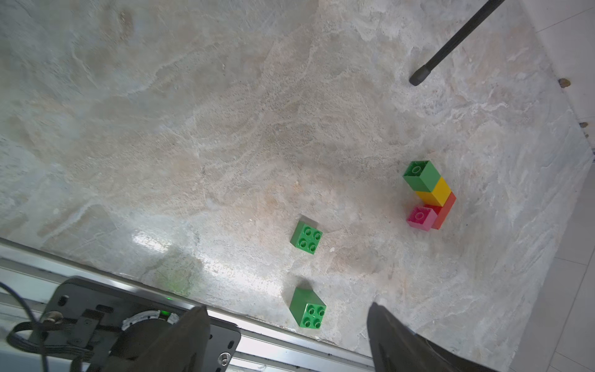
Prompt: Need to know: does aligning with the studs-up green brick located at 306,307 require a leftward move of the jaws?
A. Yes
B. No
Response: B. No

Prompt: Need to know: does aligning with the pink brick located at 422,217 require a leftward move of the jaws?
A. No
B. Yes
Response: A. No

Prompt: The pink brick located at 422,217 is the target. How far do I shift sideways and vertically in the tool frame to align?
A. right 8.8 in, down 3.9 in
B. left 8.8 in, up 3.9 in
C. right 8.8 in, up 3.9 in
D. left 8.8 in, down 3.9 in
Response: A. right 8.8 in, down 3.9 in

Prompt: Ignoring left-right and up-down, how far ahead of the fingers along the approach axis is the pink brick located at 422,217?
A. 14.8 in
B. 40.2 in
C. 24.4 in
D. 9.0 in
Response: D. 9.0 in

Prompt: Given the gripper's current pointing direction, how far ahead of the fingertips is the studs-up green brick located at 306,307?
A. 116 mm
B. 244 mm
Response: A. 116 mm

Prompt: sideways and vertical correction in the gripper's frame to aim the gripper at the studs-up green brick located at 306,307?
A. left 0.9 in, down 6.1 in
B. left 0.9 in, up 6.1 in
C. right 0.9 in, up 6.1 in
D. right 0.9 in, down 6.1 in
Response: D. right 0.9 in, down 6.1 in

